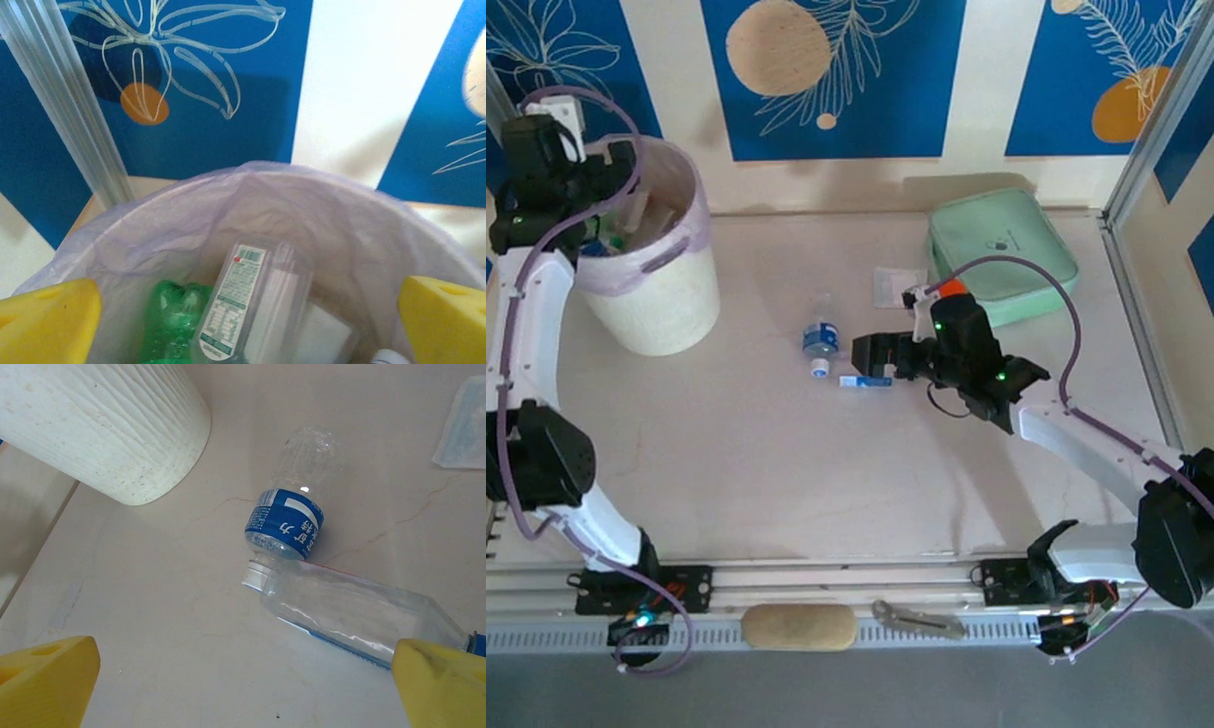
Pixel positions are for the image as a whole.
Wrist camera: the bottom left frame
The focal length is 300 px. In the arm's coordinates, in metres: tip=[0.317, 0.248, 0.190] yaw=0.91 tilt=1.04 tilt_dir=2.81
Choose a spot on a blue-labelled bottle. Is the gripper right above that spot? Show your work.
Blue-labelled bottle: pixel (288, 515)
Where the gripper would land: (353, 682)
Gap right in the image ≈ -0.022 m
Gap up in the image ≈ 0.126 m
Image right, in the arm's axes = (cos(yaw), sin(yaw)) = (cos(0.91), sin(0.91)) = (0.614, 0.790)
Image up, in the arm's axes = (-sin(yaw), cos(yaw)) = (-0.790, 0.614)
Move = gap right · image right + gap up · image up = -0.022 · (0.614, 0.790) + 0.126 · (-0.790, 0.614) = (-0.113, 0.060) m
Goal = tip + move = (0.317, 0.248) + (-0.113, 0.060) = (0.204, 0.308) m
Length of the move = √((-0.113)² + 0.060²) = 0.128 m
Lined up (within 0.02 m)? 0.128 ≥ 0.02, so no
